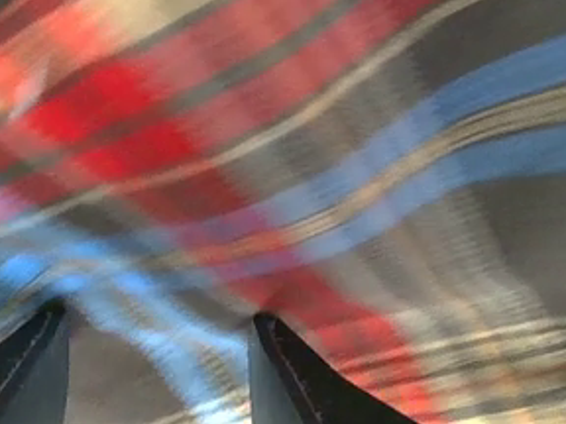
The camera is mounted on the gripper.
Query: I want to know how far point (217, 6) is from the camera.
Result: It's 0.083 m away.
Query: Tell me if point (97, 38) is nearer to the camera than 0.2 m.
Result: Yep.
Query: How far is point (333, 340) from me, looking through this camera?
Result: Approximately 0.139 m.
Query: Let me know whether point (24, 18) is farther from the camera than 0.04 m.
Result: Yep.
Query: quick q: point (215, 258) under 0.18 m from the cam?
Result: Yep.
